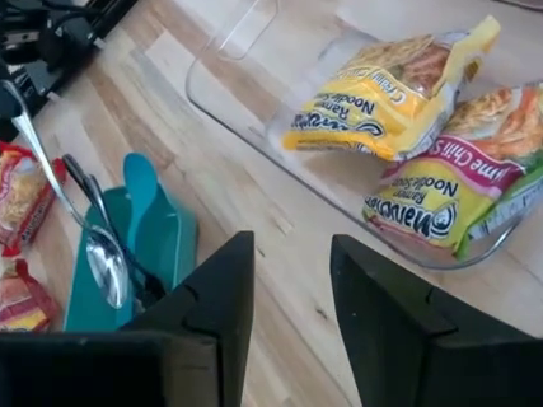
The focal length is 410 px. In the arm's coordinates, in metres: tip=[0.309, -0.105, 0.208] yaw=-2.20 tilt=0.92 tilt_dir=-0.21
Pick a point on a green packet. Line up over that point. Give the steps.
Green packet: at (528, 190)
Spot straight below the gripper: (421, 329)
Error right in the picture ≈ 0.071 m
Error up in the picture ≈ 0.050 m
Picture right, in the arm's axes = (cos(yaw), sin(yaw)) = (cos(-2.20), sin(-2.20)) = (-0.589, -0.808)
Picture up, in the arm's axes = (-sin(yaw), cos(yaw)) = (0.808, -0.589)
Move = error right · picture right + error up · picture up = 0.071 · (-0.589, -0.808) + 0.050 · (0.808, -0.589) = (-0.001, -0.087) m
Goal = tip + move = (0.309, -0.105) + (-0.001, -0.087) = (0.308, -0.192) m
Length of the move = √((-0.001)² + (-0.087)²) = 0.087 m
Lined up already (within 0.02 m)? 0.087 ≥ 0.02, so no
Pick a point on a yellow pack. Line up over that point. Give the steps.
Yellow pack: at (378, 112)
Spot straight below the gripper: (421, 329)
Error right in the picture ≈ 0.006 m, ignoring height (the point only appears left of the landing spot because of the viewpoint)
Error up in the picture ≈ 0.127 m
Picture right, in the arm's axes = (cos(yaw), sin(yaw)) = (cos(-2.20), sin(-2.20)) = (-0.589, -0.808)
Picture up, in the arm's axes = (-sin(yaw), cos(yaw)) = (0.808, -0.589)
Move = error right · picture right + error up · picture up = 0.006 · (-0.589, -0.808) + 0.127 · (0.808, -0.589) = (0.099, -0.080) m
Goal = tip + move = (0.309, -0.105) + (0.099, -0.080) = (0.408, -0.185) m
Length of the move = √(0.099² + (-0.080)²) = 0.127 m
Lined up already (within 0.02 m)? 0.127 ≥ 0.02, so no
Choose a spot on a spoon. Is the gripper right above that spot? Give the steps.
Spoon: at (107, 265)
Spot straight below the gripper: (421, 329)
Error right in the picture ≈ -0.256 m
Error up in the picture ≈ 0.062 m
Picture right, in the arm's axes = (cos(yaw), sin(yaw)) = (cos(-2.20), sin(-2.20)) = (-0.589, -0.808)
Picture up, in the arm's axes = (-sin(yaw), cos(yaw)) = (0.808, -0.589)
Move = error right · picture right + error up · picture up = -0.256 · (-0.589, -0.808) + 0.062 · (0.808, -0.589) = (0.201, 0.170) m
Goal = tip + move = (0.309, -0.105) + (0.201, 0.170) = (0.510, 0.065) m
Length of the move = √(0.201² + 0.170²) = 0.263 m
Lined up (within 0.02 m)? 0.263 ≥ 0.02, so no
